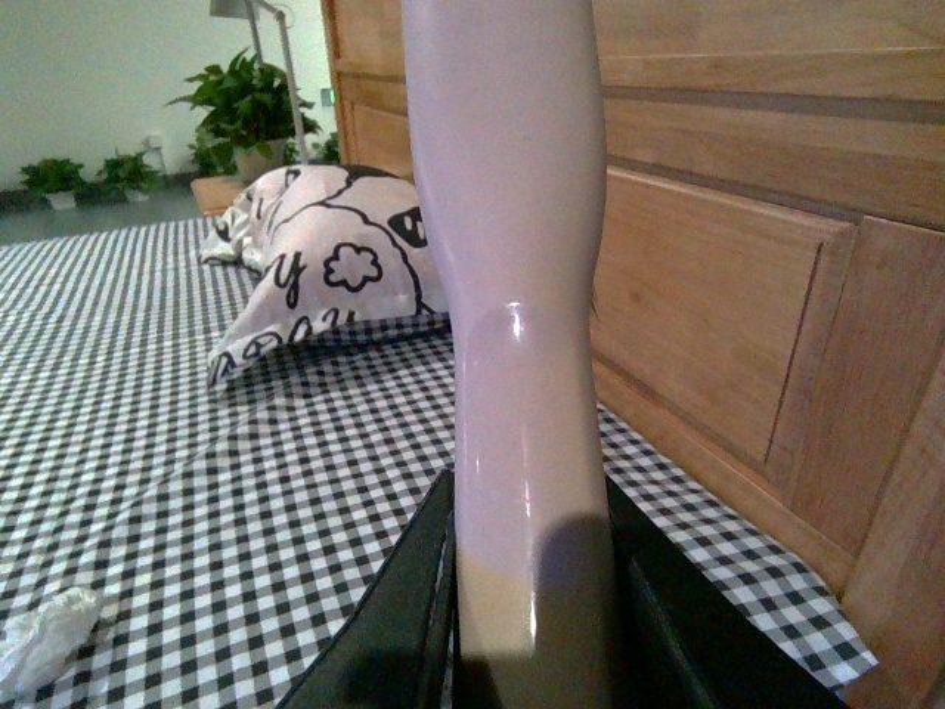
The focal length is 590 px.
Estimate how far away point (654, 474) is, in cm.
55.8
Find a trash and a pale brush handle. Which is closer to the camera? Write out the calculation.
Trash: at (45, 640), depth ≈ 39.6 cm
Pale brush handle: at (510, 282), depth ≈ 9.4 cm
Depths: 9.4 < 39.6
Closer: pale brush handle
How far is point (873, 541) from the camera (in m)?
0.39
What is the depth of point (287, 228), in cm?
73.2
